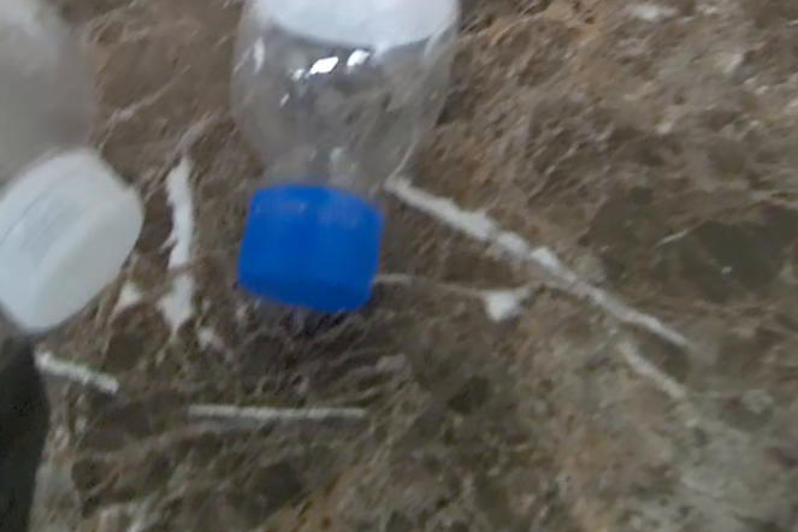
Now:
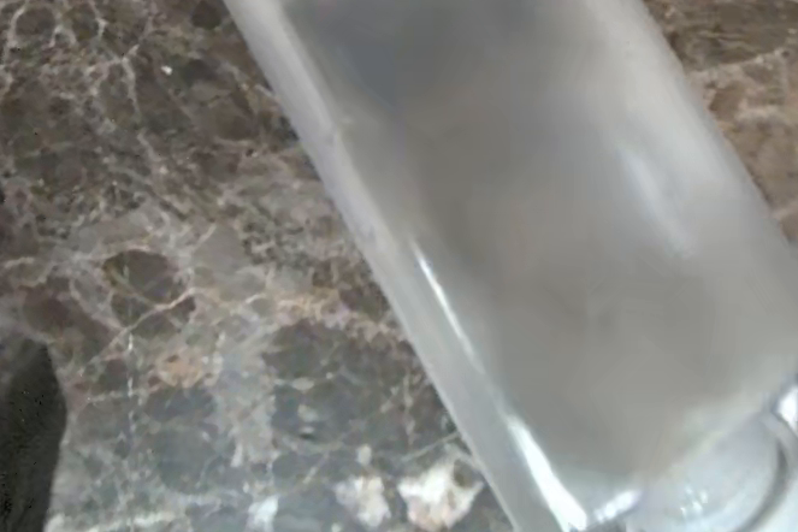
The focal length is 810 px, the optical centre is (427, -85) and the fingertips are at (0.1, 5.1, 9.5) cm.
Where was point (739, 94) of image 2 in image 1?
[121, 26]
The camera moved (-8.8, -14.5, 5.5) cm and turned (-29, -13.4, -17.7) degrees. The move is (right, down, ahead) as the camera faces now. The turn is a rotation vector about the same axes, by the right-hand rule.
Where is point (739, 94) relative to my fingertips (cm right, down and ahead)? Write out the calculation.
Same point in image 1: (121, 26)
Lens distortion: small
With the camera's turn undone = (121, 26) rotated by (29, 13.4, 17.7) degrees = (354, -463)
Parallax in y = -463 − 94 = -557 px
Pixels from centre = -463 − (-85) = -378 px
Depth = (focal length × move down − pixels from centre × move ahead) / parallax = (810 × (-14.5) − (-378) × 5.5) / (-557) = (-11745 − (-2079)) / (-557) = -9666 / (-557) = 17.4 cm
Right of the camera ≈ 6.7 cm
Down from the camera ≈ 3.6 cm
Offset = (right, down, depth) − fingertips = (6.7, 3.6, 17.4) − (0.1, 5.1, 9.5) = (6.6, -1.5, 7.9) cm
Would closing now pinch that exact spot? no
